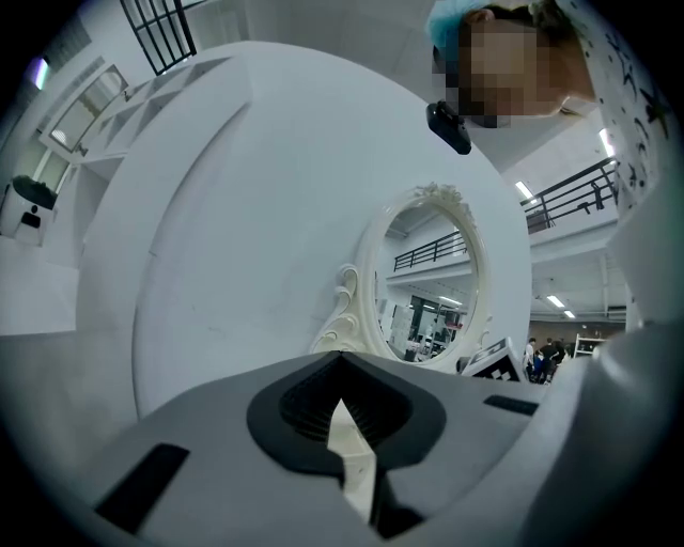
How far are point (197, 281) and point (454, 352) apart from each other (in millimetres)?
891

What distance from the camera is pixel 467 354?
0.457 metres

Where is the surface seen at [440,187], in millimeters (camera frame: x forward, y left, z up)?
(501, -365, 319)

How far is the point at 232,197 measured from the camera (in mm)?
449

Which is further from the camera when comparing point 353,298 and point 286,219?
point 286,219

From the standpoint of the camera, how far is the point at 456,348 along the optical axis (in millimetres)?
476

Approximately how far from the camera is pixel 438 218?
1.812 feet

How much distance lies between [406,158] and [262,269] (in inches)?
27.64

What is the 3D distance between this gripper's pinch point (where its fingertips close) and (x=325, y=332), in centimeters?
31.2

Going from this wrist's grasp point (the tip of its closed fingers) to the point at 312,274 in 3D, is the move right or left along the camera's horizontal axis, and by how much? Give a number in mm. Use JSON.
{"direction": "left", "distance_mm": 93}

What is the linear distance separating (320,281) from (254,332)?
244 millimetres

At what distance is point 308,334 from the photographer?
0.442m

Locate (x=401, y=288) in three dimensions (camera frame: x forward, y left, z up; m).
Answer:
(0.502, -0.191, -0.050)

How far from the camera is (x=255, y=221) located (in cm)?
45.4

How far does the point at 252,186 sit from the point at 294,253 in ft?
0.930

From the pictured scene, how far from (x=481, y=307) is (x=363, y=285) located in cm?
49.9

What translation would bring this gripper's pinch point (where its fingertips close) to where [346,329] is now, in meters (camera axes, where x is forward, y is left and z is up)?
(0.300, -0.005, -0.094)

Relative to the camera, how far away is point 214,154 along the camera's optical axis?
1.483 feet

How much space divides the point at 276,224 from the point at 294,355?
39.2 cm

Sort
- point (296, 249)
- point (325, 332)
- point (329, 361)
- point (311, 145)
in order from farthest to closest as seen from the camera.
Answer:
point (311, 145) → point (296, 249) → point (325, 332) → point (329, 361)

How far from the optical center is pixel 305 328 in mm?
443

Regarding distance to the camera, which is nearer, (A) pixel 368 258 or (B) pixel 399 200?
(A) pixel 368 258

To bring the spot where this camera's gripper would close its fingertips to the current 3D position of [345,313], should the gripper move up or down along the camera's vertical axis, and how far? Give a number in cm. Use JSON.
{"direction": "down", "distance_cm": 5.2}

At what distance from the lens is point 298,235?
1.537 feet

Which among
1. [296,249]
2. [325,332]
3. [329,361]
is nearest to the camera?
[329,361]

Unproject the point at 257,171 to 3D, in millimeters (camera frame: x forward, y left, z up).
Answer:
(471, 296, 357)
